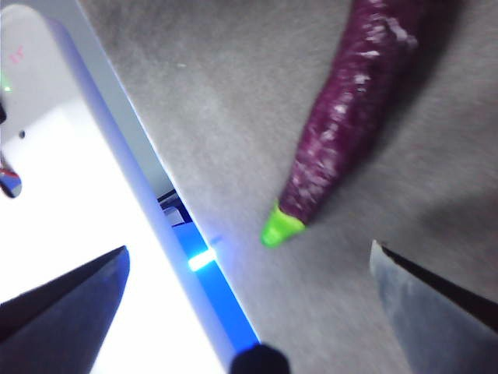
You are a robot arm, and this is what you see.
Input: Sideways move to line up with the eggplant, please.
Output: From here, 4.4 centimeters right.
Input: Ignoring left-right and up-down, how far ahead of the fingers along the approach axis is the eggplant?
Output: Around 4.6 centimeters to go.
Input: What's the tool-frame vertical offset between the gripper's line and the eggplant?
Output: Roughly 4.3 centimeters up.
